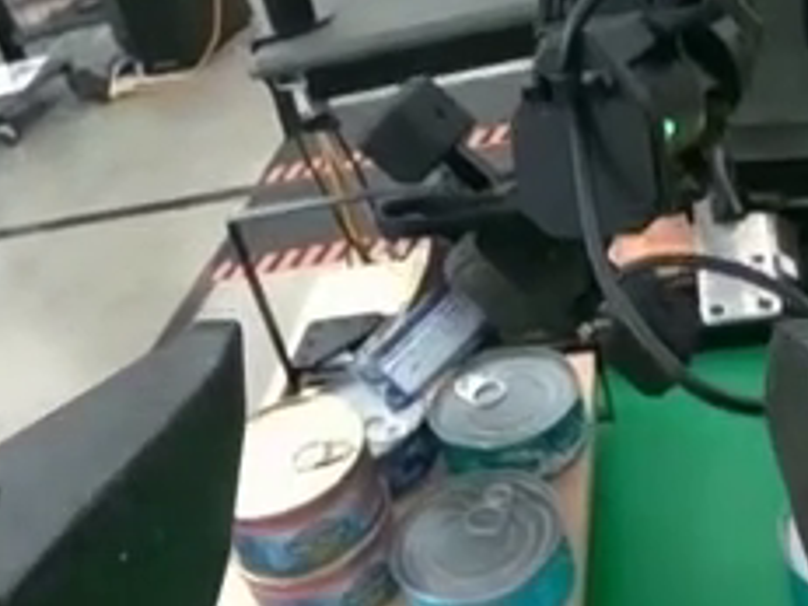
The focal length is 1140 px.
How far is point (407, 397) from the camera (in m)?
0.580
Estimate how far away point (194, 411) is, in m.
0.086
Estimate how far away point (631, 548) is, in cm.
60.5
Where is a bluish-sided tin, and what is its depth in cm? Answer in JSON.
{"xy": [480, 555], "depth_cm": 52.7}
